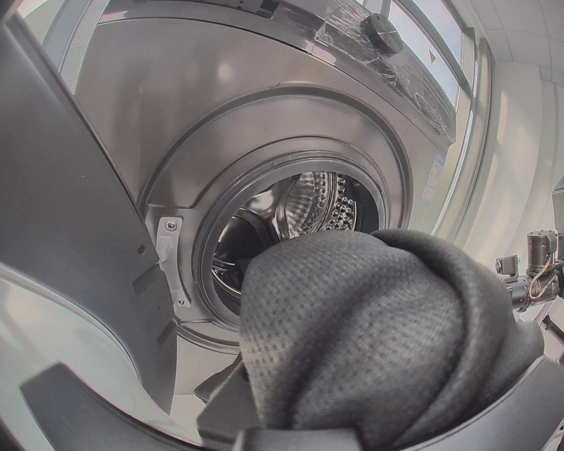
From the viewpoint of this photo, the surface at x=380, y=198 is 0.25 m away.
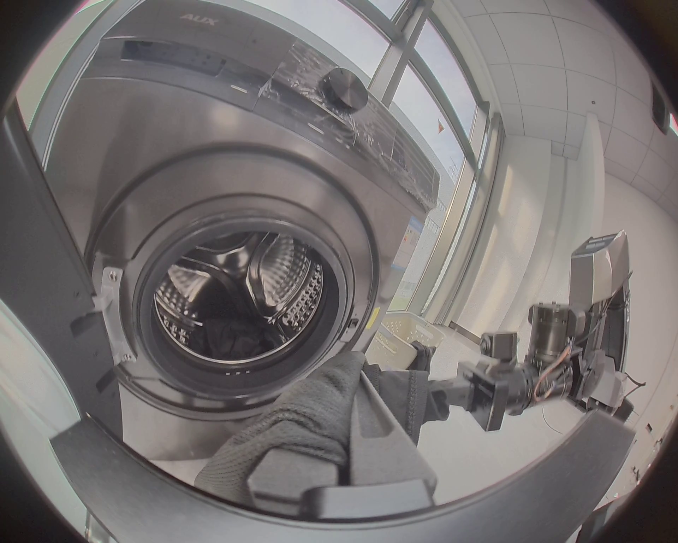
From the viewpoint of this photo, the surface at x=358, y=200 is 0.25 m away.
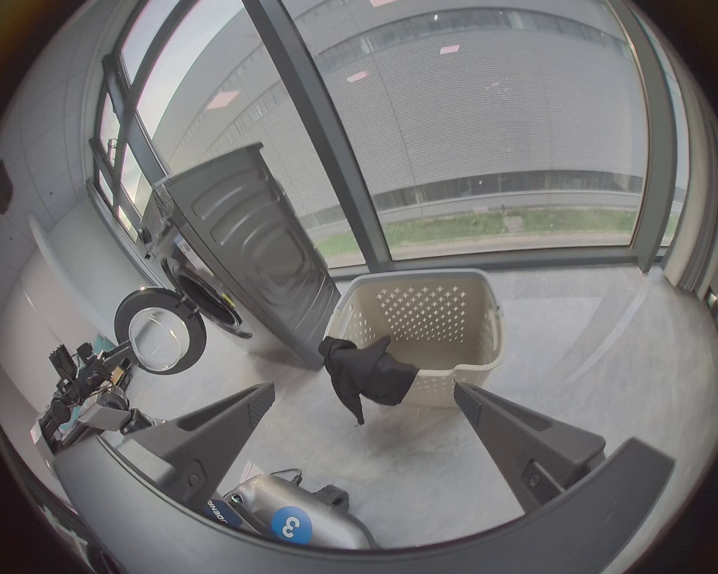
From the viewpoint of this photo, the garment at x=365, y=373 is 0.36 m away.
